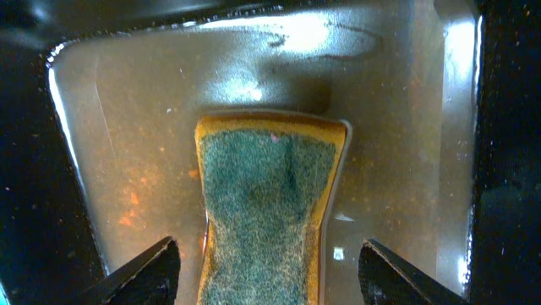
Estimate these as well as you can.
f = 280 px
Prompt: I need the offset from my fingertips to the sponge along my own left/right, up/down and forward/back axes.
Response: 0.0 cm right; 3.4 cm up; 0.8 cm forward

